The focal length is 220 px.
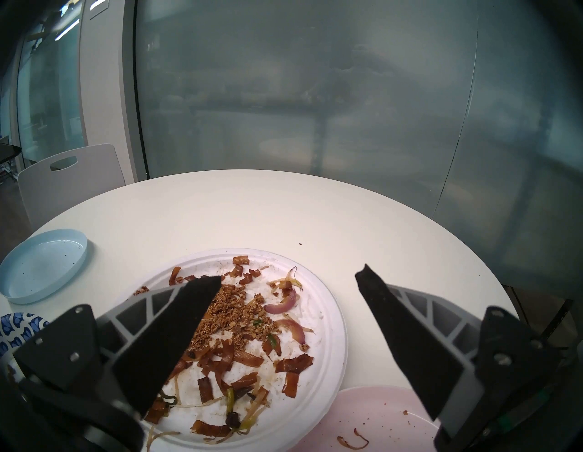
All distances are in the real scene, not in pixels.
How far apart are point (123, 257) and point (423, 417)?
435mm

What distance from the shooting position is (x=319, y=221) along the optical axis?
469mm

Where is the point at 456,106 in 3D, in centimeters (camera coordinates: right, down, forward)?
(49.7, -34.2, 57.0)

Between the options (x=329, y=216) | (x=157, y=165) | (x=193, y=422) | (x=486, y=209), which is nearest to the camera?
(x=193, y=422)

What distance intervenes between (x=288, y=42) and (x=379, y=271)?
75.9cm

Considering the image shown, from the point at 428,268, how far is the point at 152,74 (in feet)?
4.175

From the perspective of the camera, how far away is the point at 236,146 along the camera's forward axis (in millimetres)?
909

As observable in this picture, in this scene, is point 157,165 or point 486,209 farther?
point 157,165

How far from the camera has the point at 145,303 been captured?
0.075m

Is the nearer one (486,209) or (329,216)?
(329,216)

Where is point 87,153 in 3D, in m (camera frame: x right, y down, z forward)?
(-0.837, -0.282, 0.785)

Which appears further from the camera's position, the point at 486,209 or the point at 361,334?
the point at 486,209

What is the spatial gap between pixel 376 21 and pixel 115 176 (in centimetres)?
117.3

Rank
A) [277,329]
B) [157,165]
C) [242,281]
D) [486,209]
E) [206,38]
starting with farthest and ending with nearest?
[157,165]
[206,38]
[486,209]
[242,281]
[277,329]

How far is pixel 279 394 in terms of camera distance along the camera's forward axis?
0.580 ft

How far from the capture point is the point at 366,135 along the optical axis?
71.0cm

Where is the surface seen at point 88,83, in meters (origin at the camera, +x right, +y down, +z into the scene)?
(-1.133, -0.776, 0.970)

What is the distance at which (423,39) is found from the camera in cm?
52.3

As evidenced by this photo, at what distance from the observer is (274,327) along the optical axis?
23.8cm

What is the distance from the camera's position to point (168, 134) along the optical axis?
3.323 ft

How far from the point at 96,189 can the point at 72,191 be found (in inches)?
4.19

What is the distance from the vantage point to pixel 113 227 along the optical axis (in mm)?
396

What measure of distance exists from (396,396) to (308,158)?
2.476ft
